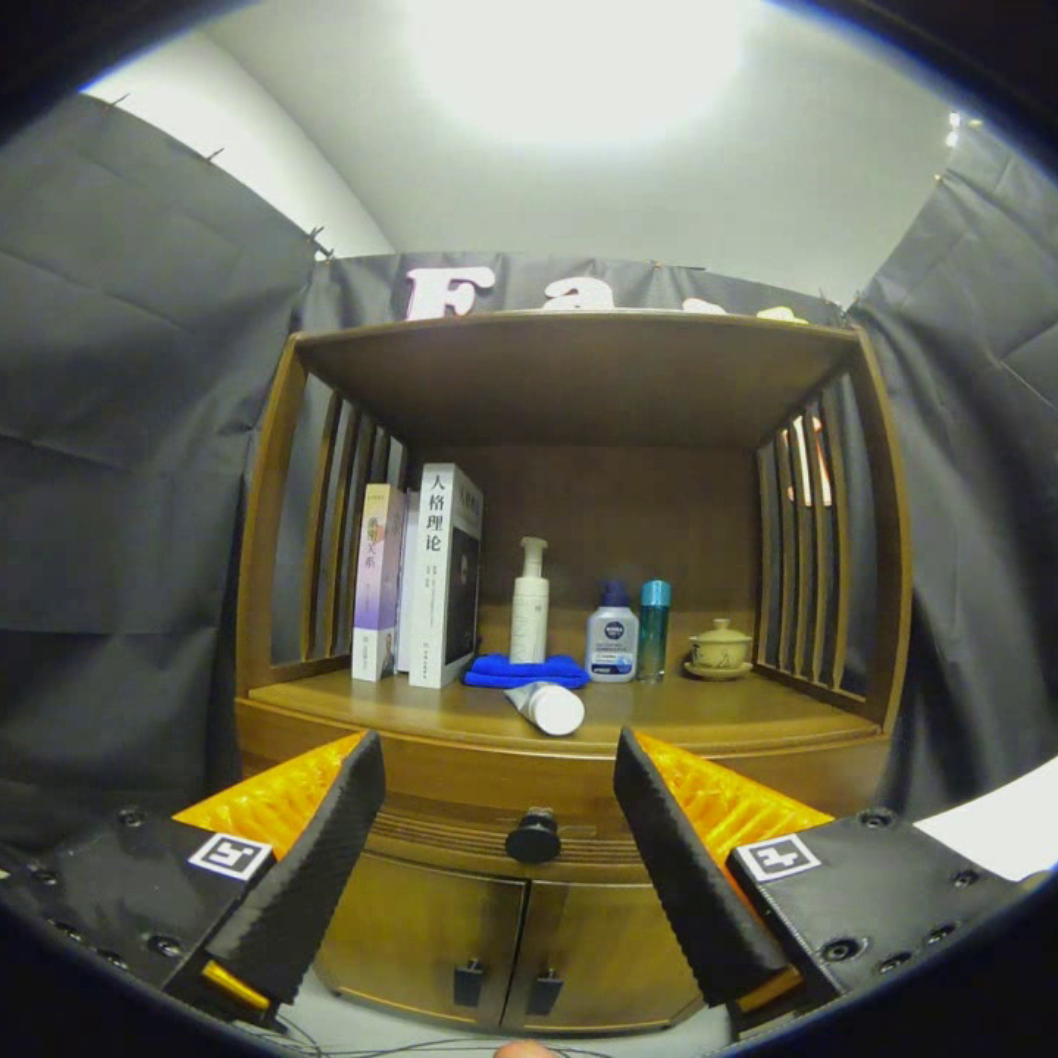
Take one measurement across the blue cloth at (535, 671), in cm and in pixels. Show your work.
Actual size ≈ 13.0 cm
Endpoints: (466, 671), (584, 671)
Size in the image = 584 − 466 = 118 px
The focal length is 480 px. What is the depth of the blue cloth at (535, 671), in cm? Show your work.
Distance from the camera = focal length × actual size ÷ size in the image = 480 × 13.0 ÷ 118 = 52.9 cm
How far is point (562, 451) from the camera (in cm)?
72.0
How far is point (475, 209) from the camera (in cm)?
206.6
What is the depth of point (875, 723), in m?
0.28
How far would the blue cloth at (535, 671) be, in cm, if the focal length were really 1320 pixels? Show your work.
Distance from the camera = focal length × actual size ÷ size in the image = 1320 × 13.0 ÷ 118 = 145.4 cm
